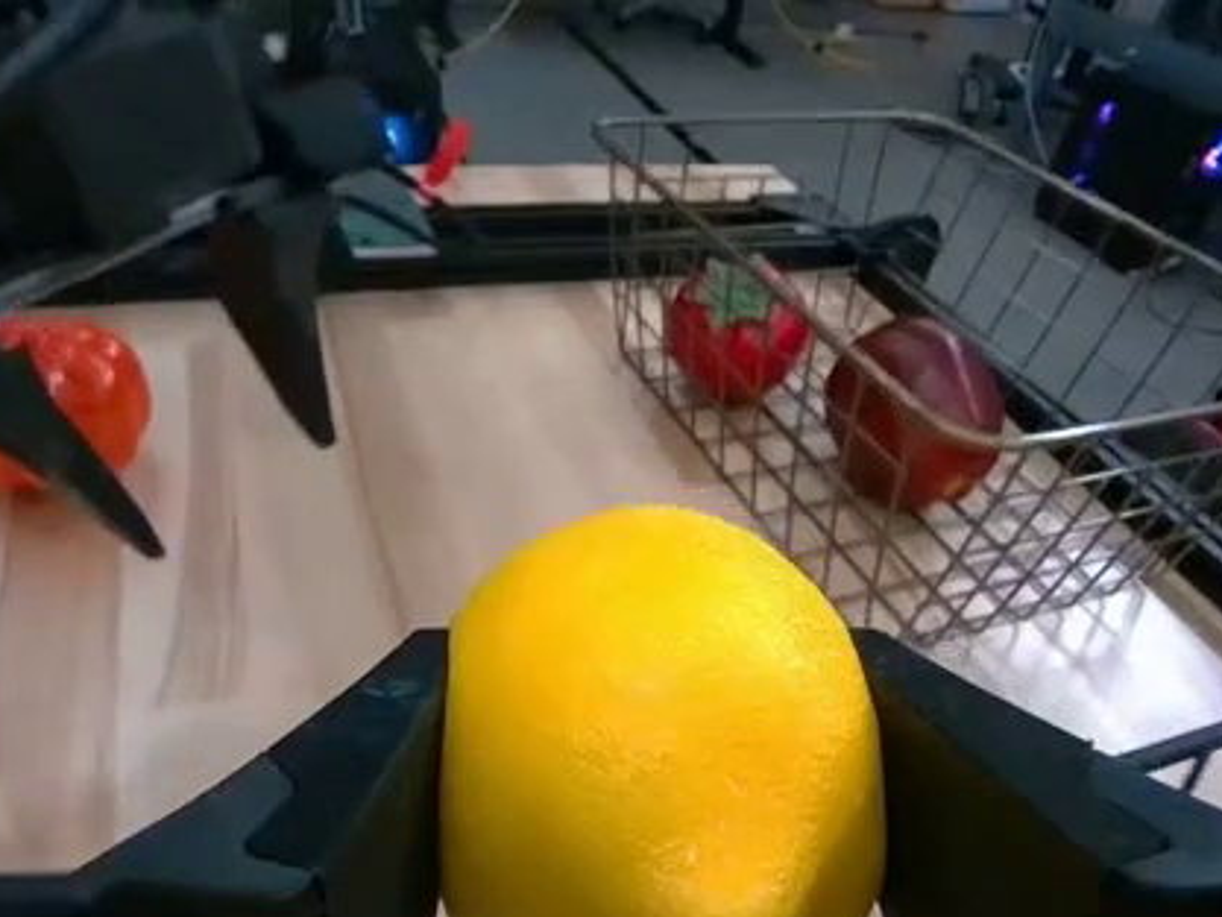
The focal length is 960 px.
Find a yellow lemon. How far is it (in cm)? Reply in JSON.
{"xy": [657, 769], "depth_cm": 8.0}
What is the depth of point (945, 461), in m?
0.413
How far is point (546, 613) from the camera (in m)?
0.089
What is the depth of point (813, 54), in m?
4.244
